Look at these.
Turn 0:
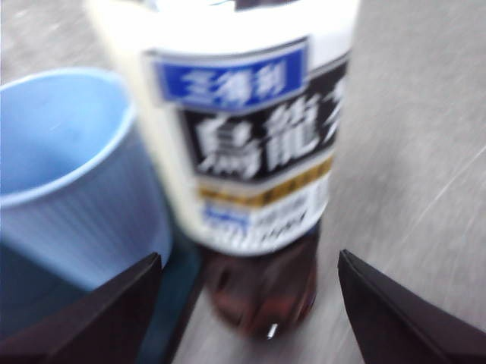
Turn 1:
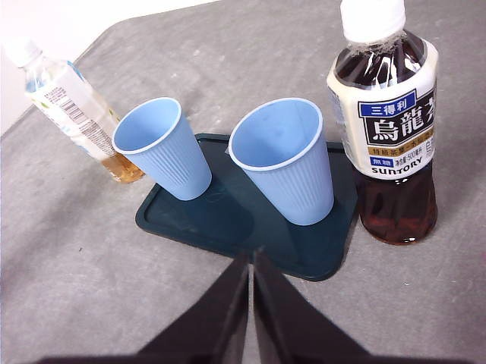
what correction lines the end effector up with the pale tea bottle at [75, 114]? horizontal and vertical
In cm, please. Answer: Move the gripper 19.2 cm to the left and 0.4 cm up.
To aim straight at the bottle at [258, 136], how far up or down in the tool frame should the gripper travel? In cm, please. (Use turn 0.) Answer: 5.4 cm up in the wrist view.
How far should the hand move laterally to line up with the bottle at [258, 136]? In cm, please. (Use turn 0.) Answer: Roughly 0.1 cm to the right.
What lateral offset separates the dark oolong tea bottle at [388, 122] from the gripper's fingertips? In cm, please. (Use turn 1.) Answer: 7.7 cm to the right, more or less.
